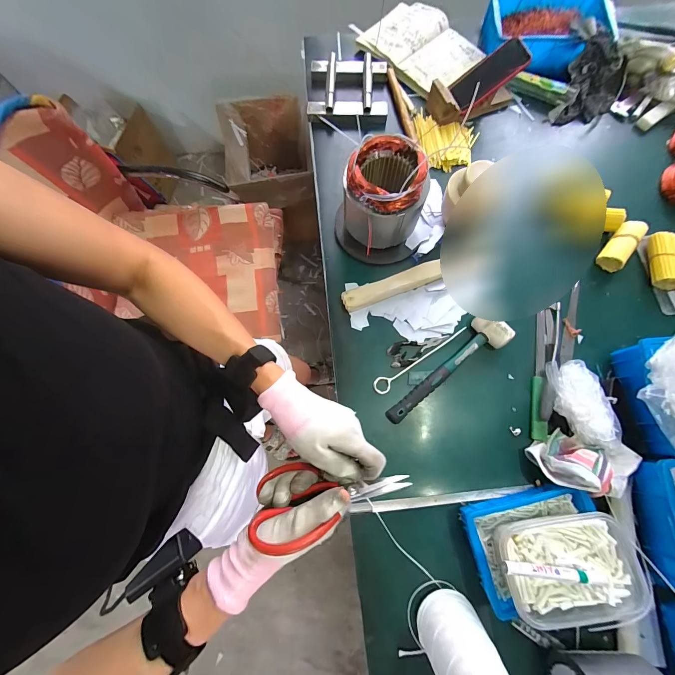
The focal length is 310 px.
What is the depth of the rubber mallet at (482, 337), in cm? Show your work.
Edges: (385, 416), (508, 324)
Physical size across the view ≈ 29.2 cm
Apparent size = √((508 - 385)² + (416 - 324)²) = 154 px
Distance = focal length · physical size / apparent size = 310 · 29.2 / 154 = 58.8 cm
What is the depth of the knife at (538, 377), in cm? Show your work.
Edges: (538, 313), (538, 441)
Physical size across the view ≈ 24.4 cm
Apparent size = 441 - 313 = 128 px
Distance = focal length · physical size / apparent size = 310 · 24.4 / 128 = 59.1 cm
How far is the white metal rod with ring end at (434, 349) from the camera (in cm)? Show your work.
Edges: (380, 395), (465, 326)
Physical size across the view ≈ 21.5 cm
Apparent size = √((465 - 380)² + (395 - 326)²) = 109 px
Distance = focal length · physical size / apparent size = 310 · 21.5 / 109 = 61.1 cm
